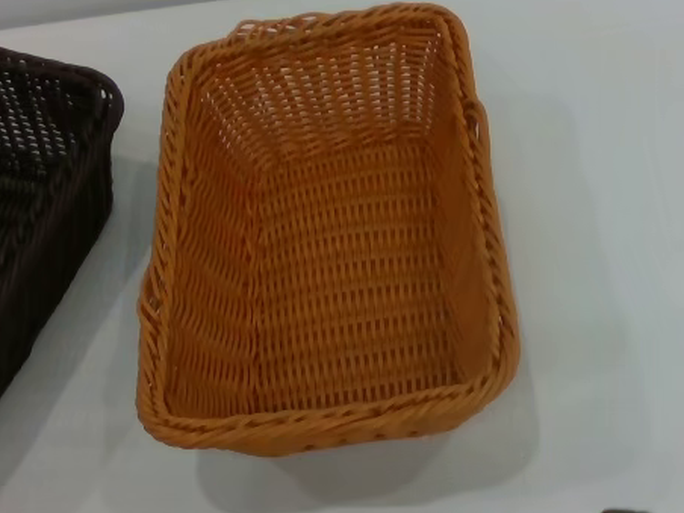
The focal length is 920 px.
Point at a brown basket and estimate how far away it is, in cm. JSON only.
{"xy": [327, 241], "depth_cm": 58.8}
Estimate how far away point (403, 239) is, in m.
0.579
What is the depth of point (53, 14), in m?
0.765
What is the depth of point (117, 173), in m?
0.655
